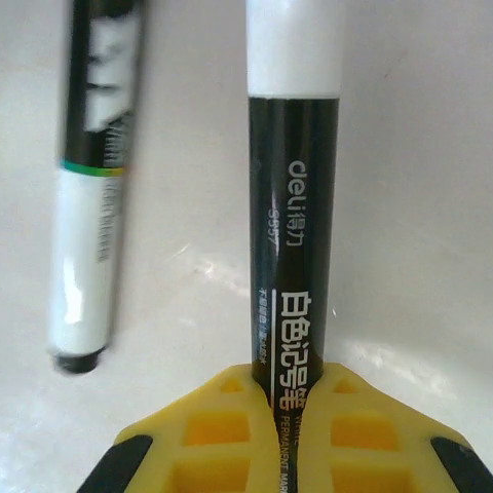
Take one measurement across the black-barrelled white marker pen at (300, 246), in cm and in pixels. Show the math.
Physical size ≈ 1.4 cm
Edges: (251, 246), (329, 246)
Size in the image = 329 − 251 = 78 px
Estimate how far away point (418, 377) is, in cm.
10.7
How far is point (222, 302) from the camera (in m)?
0.12
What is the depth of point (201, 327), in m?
0.12
